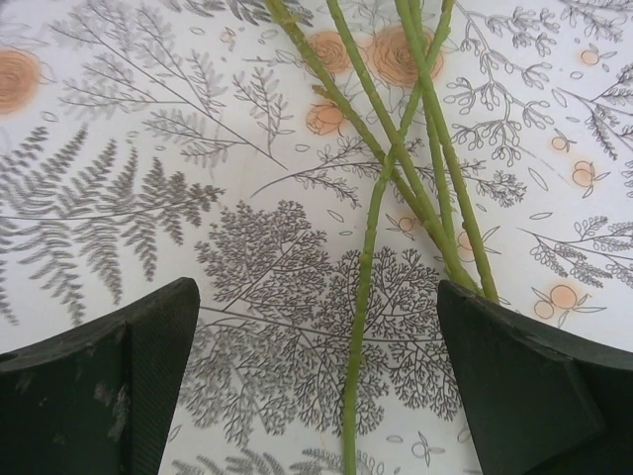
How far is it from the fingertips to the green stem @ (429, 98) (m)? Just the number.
0.111
